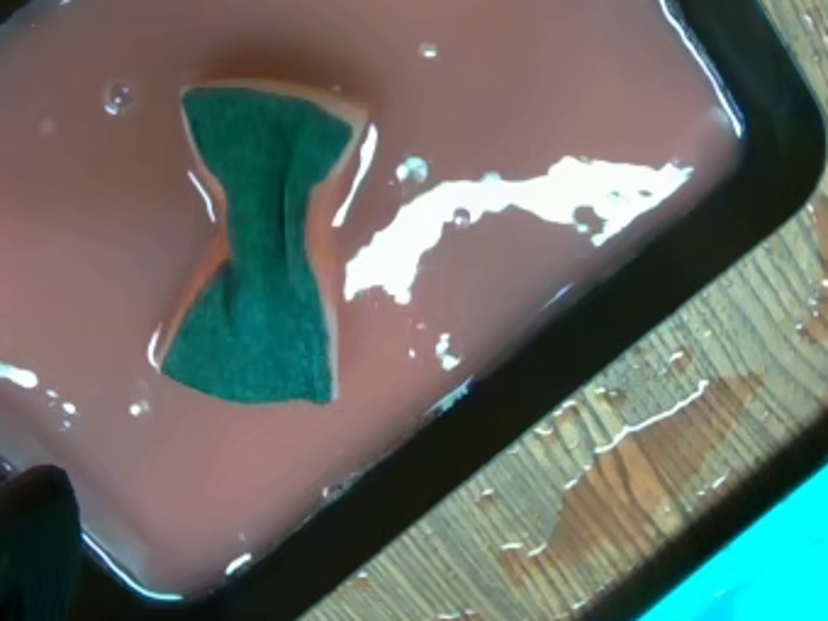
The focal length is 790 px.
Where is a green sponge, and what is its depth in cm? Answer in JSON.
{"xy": [252, 339], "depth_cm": 22.3}
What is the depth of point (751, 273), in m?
0.29
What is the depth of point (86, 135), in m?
0.23
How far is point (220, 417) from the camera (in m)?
0.25
